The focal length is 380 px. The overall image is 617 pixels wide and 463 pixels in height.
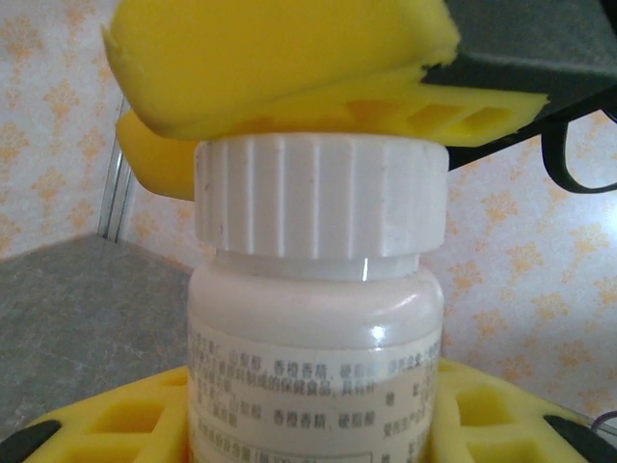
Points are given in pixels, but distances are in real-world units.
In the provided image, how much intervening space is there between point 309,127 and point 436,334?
0.04 m

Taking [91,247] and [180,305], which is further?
[91,247]

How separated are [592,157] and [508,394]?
627 mm

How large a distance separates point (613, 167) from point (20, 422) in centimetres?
76.7

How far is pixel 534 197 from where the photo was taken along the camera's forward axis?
580mm

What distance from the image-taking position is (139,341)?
0.45m

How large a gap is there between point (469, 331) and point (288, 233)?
679mm

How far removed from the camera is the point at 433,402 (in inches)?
2.52

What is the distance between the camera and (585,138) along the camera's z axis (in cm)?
54.2

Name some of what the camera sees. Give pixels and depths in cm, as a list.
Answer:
- bottle (314,338): 5.2 cm

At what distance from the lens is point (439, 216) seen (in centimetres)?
6.2

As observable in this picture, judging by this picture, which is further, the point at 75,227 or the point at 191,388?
the point at 75,227

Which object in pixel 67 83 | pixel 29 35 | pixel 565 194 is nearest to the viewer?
pixel 29 35

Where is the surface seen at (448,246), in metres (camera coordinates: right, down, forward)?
(0.238, 0.023, 0.620)

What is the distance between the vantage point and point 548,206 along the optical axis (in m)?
0.58

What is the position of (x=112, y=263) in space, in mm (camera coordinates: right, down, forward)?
(-305, 50, 601)

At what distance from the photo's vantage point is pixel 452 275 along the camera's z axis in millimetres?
629

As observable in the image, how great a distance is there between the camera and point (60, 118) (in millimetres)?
529
